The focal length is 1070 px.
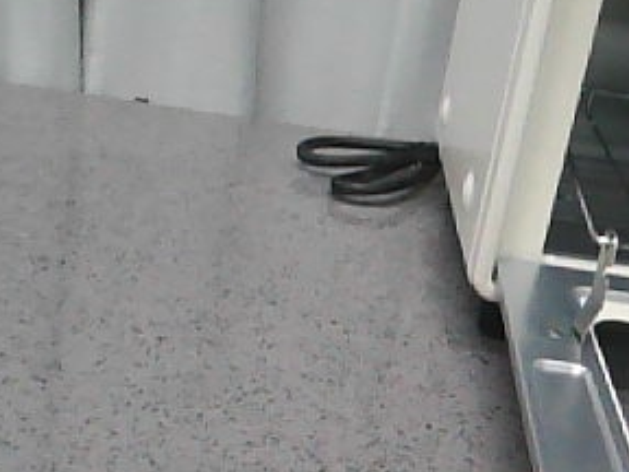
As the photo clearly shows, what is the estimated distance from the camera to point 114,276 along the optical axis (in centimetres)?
45.3

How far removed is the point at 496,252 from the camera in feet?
1.360

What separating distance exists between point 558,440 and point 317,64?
0.403 meters

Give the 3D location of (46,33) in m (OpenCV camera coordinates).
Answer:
(-0.158, -0.120, 0.663)

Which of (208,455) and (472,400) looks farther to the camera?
(472,400)

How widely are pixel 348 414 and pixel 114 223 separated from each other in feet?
0.576

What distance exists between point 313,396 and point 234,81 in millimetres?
329

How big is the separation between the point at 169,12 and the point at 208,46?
3.0 centimetres

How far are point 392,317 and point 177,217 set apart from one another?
12.8 centimetres

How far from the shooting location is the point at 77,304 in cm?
42.7

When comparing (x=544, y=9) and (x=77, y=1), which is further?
(x=77, y=1)

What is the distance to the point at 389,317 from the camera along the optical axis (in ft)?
1.469

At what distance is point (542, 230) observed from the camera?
1.352ft

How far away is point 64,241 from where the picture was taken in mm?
478

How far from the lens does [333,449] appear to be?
0.355 metres

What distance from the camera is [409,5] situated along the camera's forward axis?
0.650m

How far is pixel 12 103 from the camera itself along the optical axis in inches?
25.26

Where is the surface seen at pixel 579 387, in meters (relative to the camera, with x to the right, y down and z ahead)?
(0.085, 0.049, 0.339)

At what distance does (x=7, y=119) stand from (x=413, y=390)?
32.5 cm

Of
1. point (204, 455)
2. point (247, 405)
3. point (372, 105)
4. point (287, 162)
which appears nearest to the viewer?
point (204, 455)

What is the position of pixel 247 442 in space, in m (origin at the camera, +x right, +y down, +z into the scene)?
(-0.022, 0.067, 0.353)

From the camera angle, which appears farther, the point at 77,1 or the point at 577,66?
the point at 77,1

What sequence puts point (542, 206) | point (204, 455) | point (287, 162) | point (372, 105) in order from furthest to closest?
point (372, 105), point (287, 162), point (542, 206), point (204, 455)
